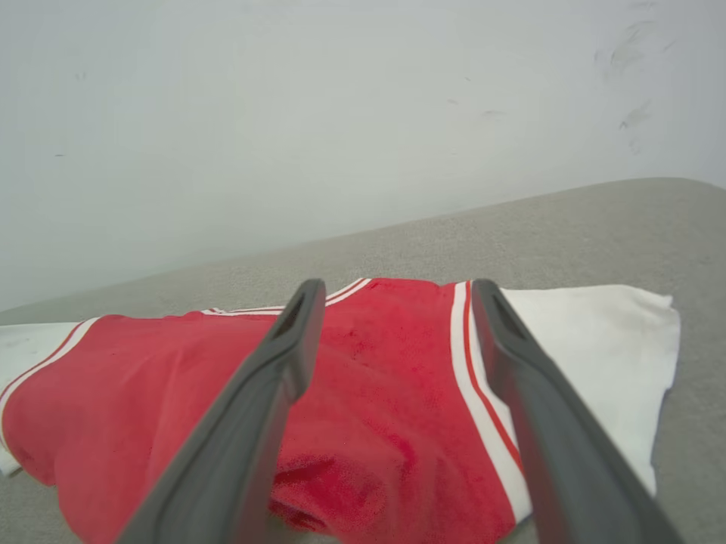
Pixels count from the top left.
Depth estimate for the white wall seen at (x=291, y=114), please. Reply in plain English.

The distance between the lens and the white wall seen at (x=291, y=114) is 529 mm.

What's the camera-distance offset of the spot at (x=416, y=213) beyond the spot at (x=600, y=251)? Reply in plain English.

The offset in depth of the spot at (x=416, y=213) relative to the spot at (x=600, y=251) is 308 mm.

distance from camera to the spot at (x=448, y=507)? Reply in plain English.

The spot at (x=448, y=507) lies at roughly 154 mm from the camera.

depth of the spot at (x=192, y=136)
Reply in plain English.

The photo places the spot at (x=192, y=136) at a depth of 554 mm.

What is the distance between the camera and the spot at (x=376, y=156)? Reply in plain English.

The camera's distance to the spot at (x=376, y=156) comes out to 552 mm.

